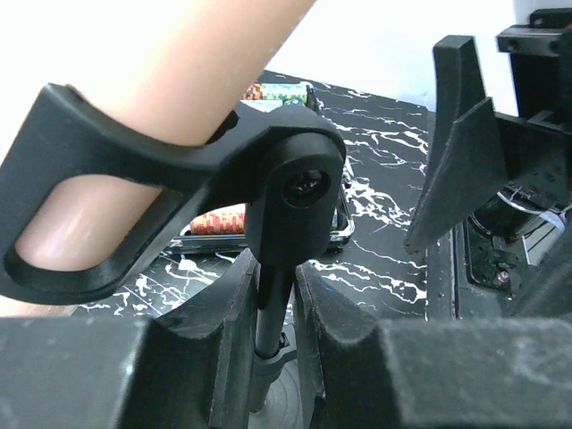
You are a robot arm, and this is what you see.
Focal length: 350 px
Now determine: the spot at pixel (x=284, y=58) or the spot at pixel (x=367, y=147), which is farther from the camera?
The spot at pixel (x=284, y=58)
What's the camera's distance to the spot at pixel (x=496, y=128)? In mm, please.
196 millimeters
I'm wondering how far the spot at pixel (x=284, y=58) is from the spot at pixel (x=367, y=147). In mm, please.
248 millimeters
Can you tell me whether the spot at pixel (x=424, y=159) or the spot at pixel (x=525, y=203) is closer to the camera?
The spot at pixel (x=525, y=203)
